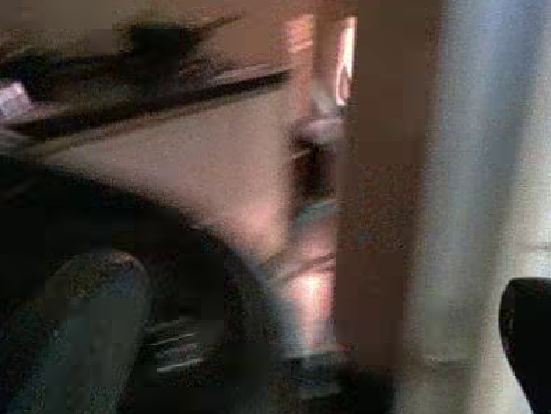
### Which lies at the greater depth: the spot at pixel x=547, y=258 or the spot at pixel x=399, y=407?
the spot at pixel x=399, y=407

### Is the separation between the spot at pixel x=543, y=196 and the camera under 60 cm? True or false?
true

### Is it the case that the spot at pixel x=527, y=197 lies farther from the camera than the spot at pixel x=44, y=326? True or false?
true

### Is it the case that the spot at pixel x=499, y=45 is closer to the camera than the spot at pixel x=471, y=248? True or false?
true

